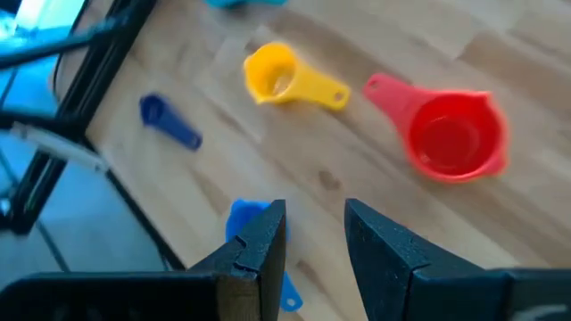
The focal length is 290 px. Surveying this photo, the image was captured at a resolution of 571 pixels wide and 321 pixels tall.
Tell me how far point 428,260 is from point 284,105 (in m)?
0.350

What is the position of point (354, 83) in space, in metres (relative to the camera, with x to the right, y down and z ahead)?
(0.079, -0.096, 0.359)

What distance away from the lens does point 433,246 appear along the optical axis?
7.0 centimetres

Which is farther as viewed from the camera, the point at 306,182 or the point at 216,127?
the point at 216,127

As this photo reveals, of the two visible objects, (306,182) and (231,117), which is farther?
(231,117)

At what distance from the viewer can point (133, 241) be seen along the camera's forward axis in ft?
1.631

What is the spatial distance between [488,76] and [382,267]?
1.034 ft

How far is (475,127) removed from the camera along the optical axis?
0.292 m

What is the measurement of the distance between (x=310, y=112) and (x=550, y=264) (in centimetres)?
29.4

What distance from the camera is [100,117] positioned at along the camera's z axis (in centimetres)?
55.7

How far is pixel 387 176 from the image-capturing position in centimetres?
33.7

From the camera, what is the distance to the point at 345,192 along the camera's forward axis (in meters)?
0.355

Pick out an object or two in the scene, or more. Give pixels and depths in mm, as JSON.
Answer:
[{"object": "red cup", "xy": [453, 138], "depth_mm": 306}]

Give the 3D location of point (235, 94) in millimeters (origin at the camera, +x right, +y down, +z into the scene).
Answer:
(-82, -99, 430)

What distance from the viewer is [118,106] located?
1.762ft

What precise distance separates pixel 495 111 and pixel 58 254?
77.3cm

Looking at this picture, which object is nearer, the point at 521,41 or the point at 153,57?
the point at 521,41

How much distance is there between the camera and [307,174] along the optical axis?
377 millimetres
